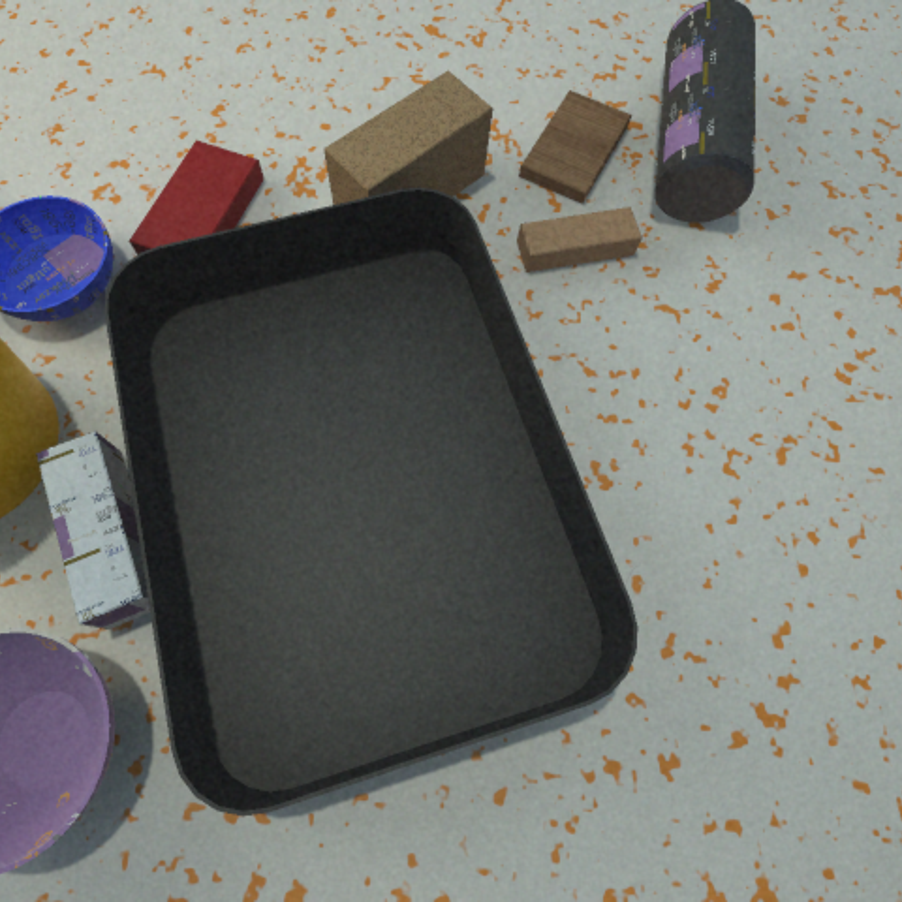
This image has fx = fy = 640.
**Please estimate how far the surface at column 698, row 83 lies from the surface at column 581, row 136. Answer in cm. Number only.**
7.0

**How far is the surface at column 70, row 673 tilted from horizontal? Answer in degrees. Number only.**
49

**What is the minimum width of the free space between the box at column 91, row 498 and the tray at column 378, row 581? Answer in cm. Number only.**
0.9

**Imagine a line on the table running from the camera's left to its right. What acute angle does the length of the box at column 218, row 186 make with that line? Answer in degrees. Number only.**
70

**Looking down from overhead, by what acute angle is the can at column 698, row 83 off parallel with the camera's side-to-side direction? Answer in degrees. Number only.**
80

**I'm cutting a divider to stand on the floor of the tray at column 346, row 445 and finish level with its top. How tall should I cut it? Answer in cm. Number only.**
4.7

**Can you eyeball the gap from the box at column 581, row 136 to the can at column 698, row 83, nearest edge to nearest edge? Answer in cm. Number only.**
1.8

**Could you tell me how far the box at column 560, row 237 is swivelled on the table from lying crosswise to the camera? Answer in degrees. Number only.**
12

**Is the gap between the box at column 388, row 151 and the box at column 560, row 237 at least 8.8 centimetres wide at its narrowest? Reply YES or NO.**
NO

